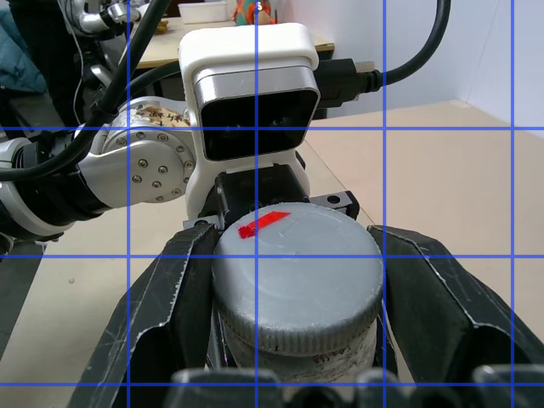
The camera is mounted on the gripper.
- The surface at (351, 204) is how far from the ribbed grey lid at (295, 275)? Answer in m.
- 0.07 m
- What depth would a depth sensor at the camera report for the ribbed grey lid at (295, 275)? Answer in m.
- 0.08 m
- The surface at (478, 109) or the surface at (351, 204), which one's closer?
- the surface at (351, 204)
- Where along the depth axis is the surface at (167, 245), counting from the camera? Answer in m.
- 0.08 m
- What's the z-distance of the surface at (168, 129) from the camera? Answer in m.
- 0.18 m
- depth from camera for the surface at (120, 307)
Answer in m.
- 0.06 m
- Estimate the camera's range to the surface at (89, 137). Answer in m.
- 0.14 m
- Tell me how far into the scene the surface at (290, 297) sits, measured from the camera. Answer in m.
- 0.08 m
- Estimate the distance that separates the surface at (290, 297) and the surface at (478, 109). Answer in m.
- 0.80 m
